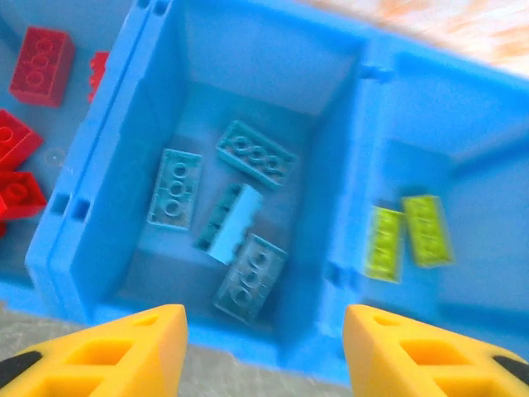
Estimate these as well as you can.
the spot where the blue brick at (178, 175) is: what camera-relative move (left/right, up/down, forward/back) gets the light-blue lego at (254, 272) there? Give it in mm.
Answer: 63 left; 79 up; 7 forward
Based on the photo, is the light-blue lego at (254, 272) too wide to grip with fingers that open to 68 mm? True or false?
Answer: False.
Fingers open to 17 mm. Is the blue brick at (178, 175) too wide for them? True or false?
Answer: True.
